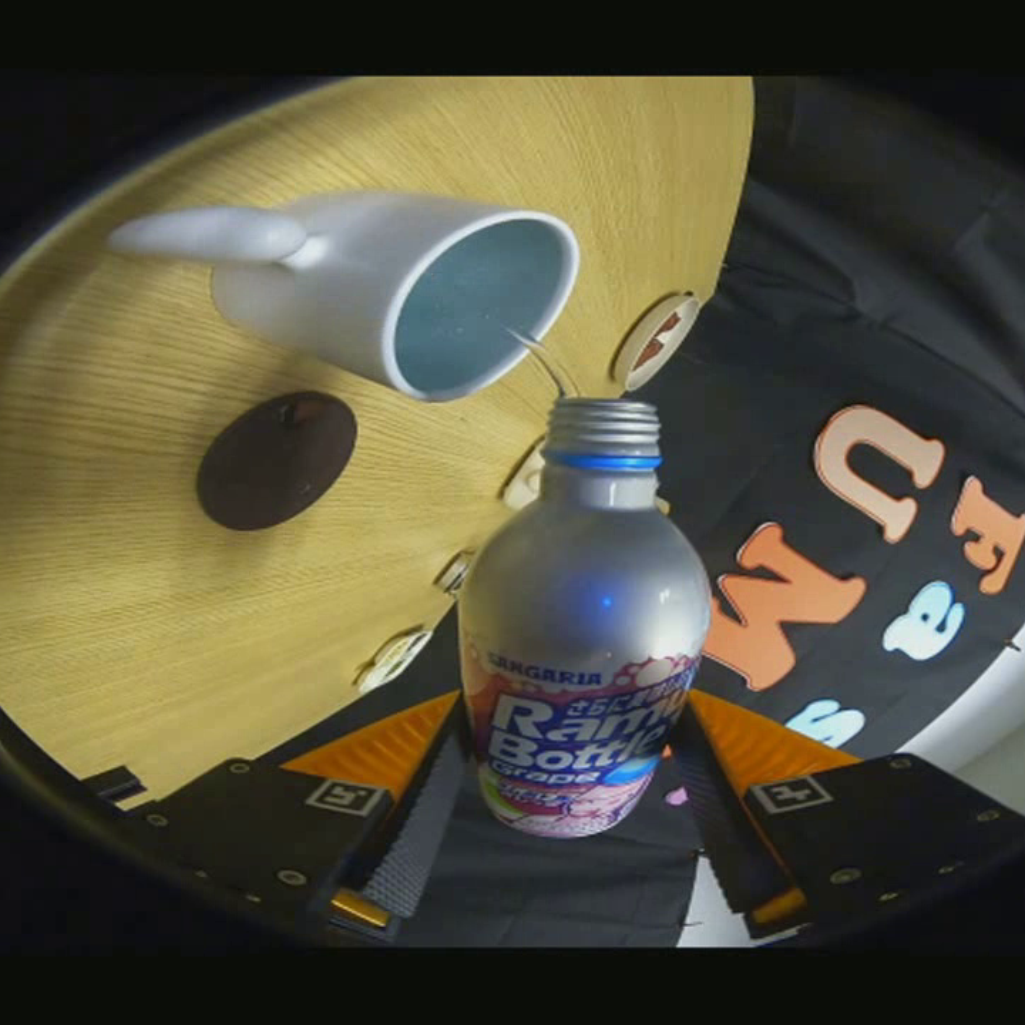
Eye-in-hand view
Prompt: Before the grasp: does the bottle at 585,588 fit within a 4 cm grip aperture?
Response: no

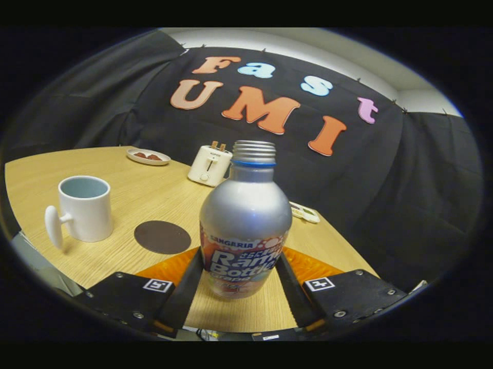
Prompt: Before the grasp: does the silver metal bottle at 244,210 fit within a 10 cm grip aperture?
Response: yes

